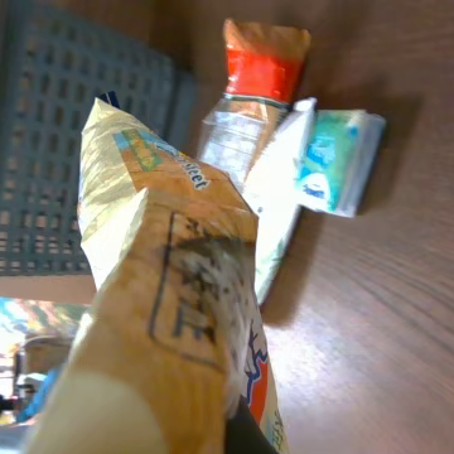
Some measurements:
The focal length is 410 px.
**In the real world, how wide is the green packet?**
4.6 cm

**distance camera the grey basket**
52.6 cm

**What's the range from the camera to the green packet?**
27.9 cm

**Next: overall length of the green packet.**
7.3 cm

